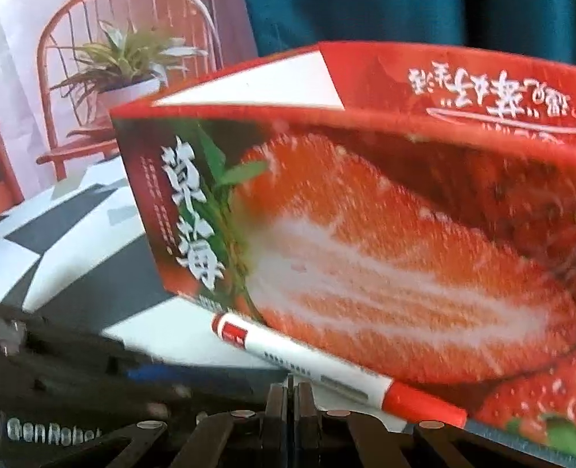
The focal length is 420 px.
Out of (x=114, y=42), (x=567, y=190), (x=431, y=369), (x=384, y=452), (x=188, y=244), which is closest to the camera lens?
(x=384, y=452)

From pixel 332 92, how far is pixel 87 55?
27.44 inches

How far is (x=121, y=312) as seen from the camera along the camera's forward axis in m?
0.270

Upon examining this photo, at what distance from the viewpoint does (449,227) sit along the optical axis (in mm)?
133

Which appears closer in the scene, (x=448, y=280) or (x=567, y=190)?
(x=567, y=190)

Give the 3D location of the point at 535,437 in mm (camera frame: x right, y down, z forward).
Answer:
(108, 84, 147)

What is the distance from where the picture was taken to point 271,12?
0.464m

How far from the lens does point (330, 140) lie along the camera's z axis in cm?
14.7

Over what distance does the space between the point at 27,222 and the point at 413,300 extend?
452 millimetres

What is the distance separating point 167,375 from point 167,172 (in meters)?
0.103

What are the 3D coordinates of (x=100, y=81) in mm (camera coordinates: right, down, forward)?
(-411, -350, 848)

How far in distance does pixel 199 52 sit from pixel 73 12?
305 mm

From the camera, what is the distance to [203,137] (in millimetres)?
185

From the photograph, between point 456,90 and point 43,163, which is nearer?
point 456,90

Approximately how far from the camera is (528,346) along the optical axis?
5.21 inches

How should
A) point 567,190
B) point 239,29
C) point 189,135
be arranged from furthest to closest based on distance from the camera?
point 239,29 > point 189,135 > point 567,190

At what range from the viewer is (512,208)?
116mm

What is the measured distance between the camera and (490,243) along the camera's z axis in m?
0.126

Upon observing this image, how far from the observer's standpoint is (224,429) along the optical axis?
0.267ft

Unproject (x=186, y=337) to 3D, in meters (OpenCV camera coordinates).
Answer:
(-0.060, 0.060, 0.241)

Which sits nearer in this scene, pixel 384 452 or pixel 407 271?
pixel 384 452

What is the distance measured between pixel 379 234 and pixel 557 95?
8.86 inches

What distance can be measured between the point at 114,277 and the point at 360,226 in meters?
0.222
